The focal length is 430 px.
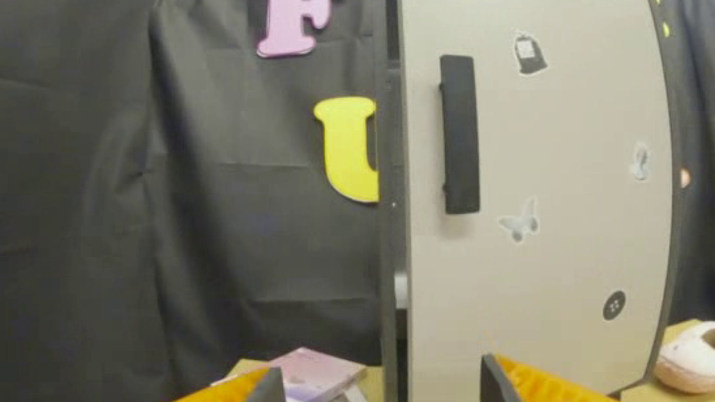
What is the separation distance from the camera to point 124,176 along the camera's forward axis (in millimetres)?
1037

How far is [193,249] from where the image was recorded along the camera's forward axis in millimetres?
1155

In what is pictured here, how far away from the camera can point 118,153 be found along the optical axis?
1.022 m

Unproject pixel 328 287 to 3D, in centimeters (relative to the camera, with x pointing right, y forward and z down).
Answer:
(-7.9, 109.8, 26.6)

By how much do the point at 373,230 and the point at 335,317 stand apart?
11.39 inches

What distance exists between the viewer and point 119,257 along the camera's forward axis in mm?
992

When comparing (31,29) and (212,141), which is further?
(212,141)

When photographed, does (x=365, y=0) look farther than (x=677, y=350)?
Yes

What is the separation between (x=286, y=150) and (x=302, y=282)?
418mm

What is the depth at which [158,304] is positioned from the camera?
3.676 feet

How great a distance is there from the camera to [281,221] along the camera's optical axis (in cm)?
113.4

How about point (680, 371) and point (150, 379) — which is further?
point (150, 379)

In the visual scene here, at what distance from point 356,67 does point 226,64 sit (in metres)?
0.418

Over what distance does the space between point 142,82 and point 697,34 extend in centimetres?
187.7

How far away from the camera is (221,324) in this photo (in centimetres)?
113.7

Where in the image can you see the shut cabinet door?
[536, 155]

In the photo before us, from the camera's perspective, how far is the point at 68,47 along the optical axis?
815 millimetres

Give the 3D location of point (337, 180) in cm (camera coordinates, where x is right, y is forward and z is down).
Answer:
(-5.6, 114.8, -6.2)
